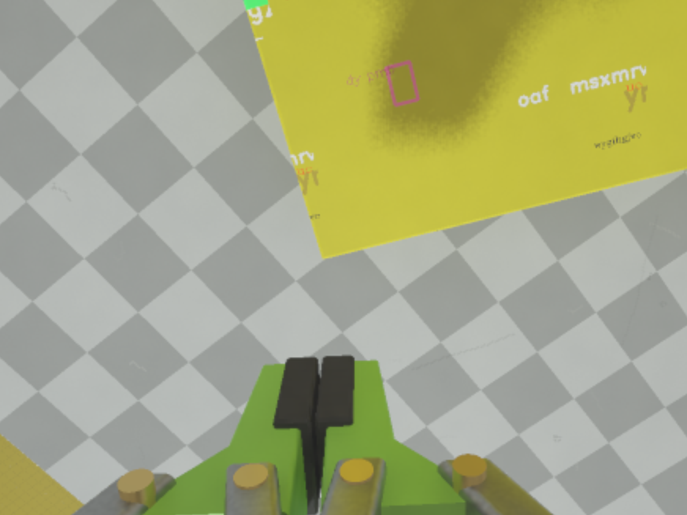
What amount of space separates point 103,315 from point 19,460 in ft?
4.28

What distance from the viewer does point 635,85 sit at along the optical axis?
14.3 cm

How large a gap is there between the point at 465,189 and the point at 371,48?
0.04m

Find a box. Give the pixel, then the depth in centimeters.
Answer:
(553, 33), 14.0 centimeters

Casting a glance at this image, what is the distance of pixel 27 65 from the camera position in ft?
0.61

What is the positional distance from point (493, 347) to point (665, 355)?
0.06 metres

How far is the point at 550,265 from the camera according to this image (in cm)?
19.9

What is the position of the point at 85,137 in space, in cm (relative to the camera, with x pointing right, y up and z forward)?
(-7.4, 3.4, 19.1)

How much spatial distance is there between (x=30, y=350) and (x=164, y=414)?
0.154ft

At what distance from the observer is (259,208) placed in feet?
0.64

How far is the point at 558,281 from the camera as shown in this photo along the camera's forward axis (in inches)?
7.88

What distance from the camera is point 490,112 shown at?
147 mm

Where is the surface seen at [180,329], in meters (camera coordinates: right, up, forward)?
(-0.052, -0.023, 0.211)

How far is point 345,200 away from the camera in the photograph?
0.15 meters

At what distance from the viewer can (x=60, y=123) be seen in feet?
0.62
